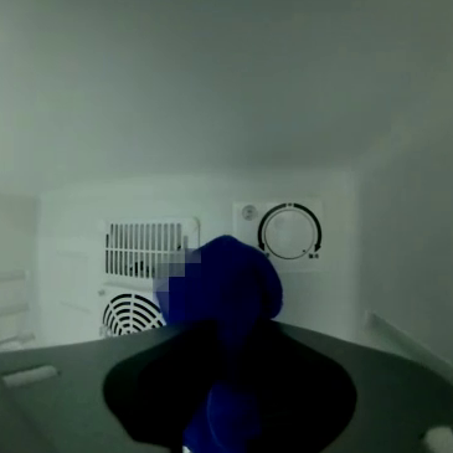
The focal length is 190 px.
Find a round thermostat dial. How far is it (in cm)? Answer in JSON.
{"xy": [288, 233], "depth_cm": 13.0}
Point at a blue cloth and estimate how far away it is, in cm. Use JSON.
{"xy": [227, 284], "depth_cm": 9.1}
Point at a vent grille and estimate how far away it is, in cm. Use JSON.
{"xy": [137, 247], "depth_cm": 14.8}
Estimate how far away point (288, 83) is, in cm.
5.4
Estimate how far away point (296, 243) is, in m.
0.129
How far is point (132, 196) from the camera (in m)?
0.149
